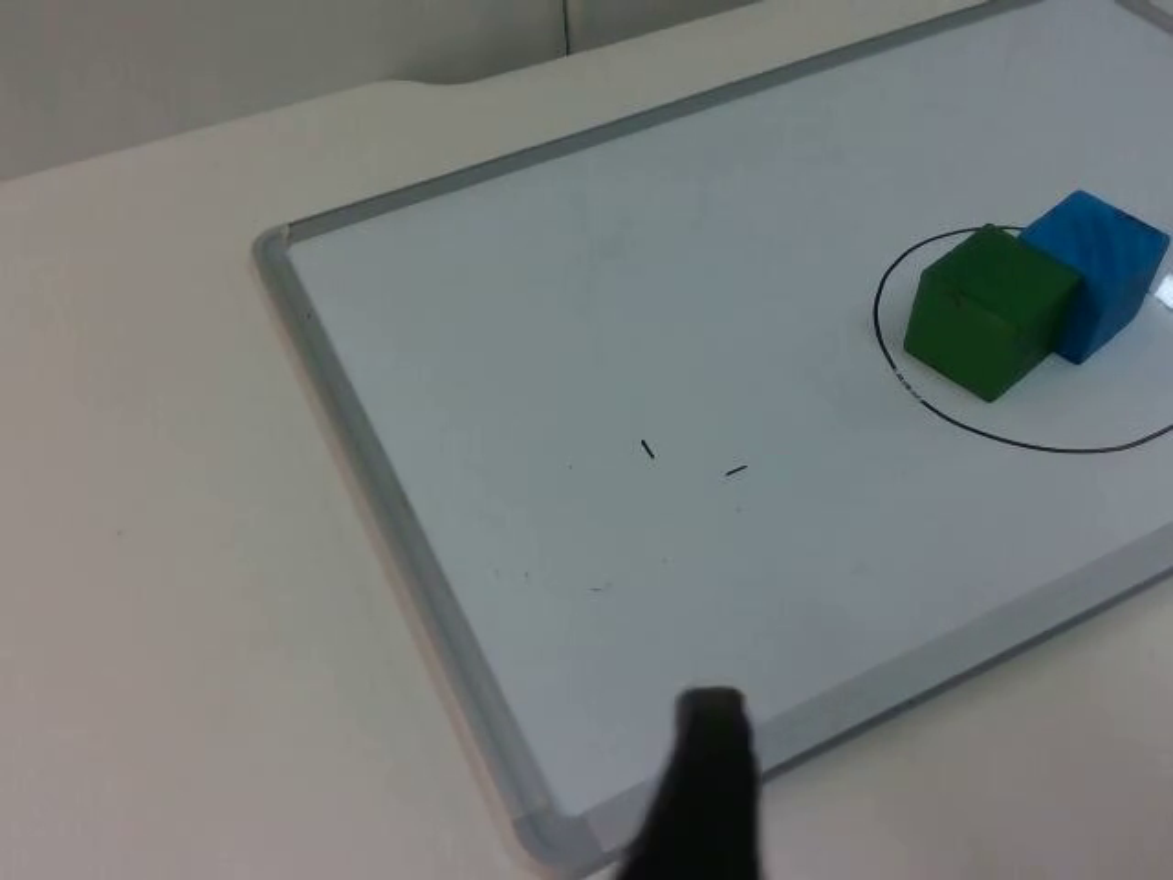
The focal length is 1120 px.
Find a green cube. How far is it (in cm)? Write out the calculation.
Position in the image: (992, 301)
Edges: (947, 377), (1027, 243)
Span in the image = sqrt((1027 - 947)^2 + (377 - 243)^2) = 156 px
True span: about 6.7 cm
Depth = focal length * true span / span in the image = 1120 * 6.7 / 156 = 48.1 cm
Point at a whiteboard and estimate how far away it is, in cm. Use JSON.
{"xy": [543, 319], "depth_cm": 56.7}
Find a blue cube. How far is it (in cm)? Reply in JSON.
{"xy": [1113, 248], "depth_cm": 50.1}
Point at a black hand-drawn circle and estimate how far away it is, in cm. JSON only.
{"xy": [939, 413], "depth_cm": 51.2}
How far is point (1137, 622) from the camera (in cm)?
44.1
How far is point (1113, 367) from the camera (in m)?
0.53
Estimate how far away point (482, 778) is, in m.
0.41
